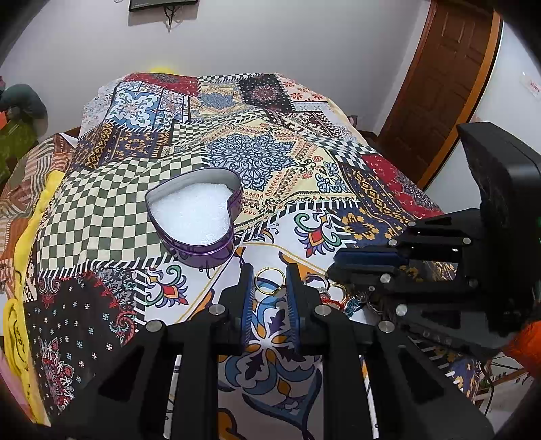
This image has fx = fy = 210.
<question>How far from the spot at 255,372 is the patchwork patterned bedspread near 101,210?
Options: 57.4 cm | 14.6 cm | 23.0 cm | 36.4 cm</question>
<answer>23.0 cm</answer>
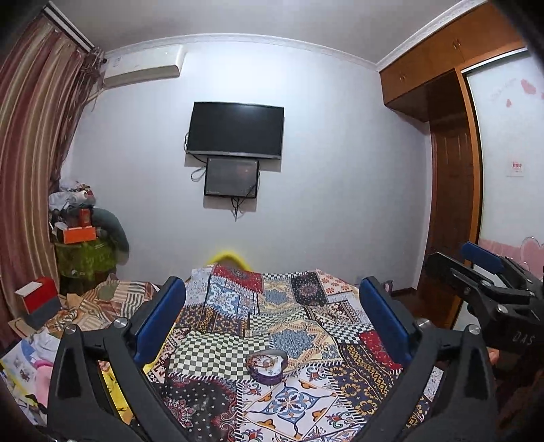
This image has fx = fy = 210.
<question>How far from the patchwork bedspread near 296,312 is the small purple heart-shaped jewelry box near 266,367?
Options: 30.9 cm | 48.0 cm | 19.9 cm | 12.8 cm</question>
<answer>30.9 cm</answer>
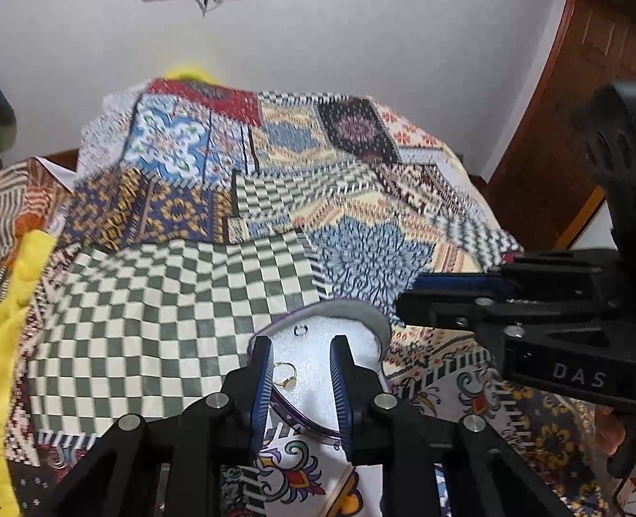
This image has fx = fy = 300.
<question>How far from the little tray near 369,320 is the spot at 501,310?
Options: 6.0 cm | 11.5 cm</question>
<answer>11.5 cm</answer>
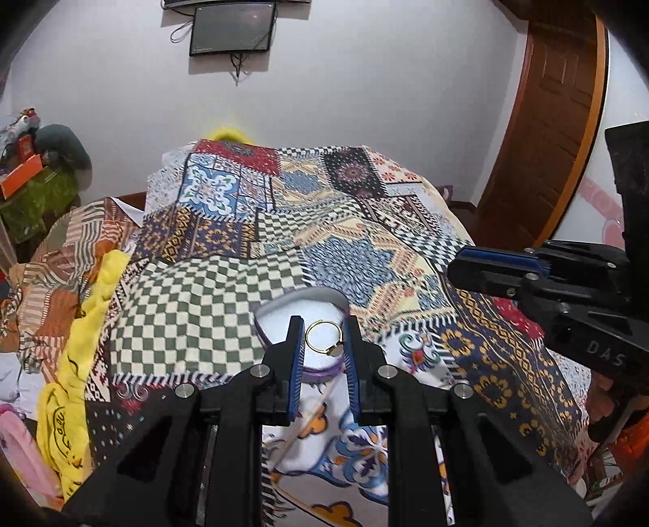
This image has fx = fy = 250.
<question>How far from the grey heart-shaped box near 305,301 is the patchwork blanket near 211,300?
Options: 24.2 cm | 5.4 cm | 2.5 cm | 11.4 cm</question>
<answer>11.4 cm</answer>
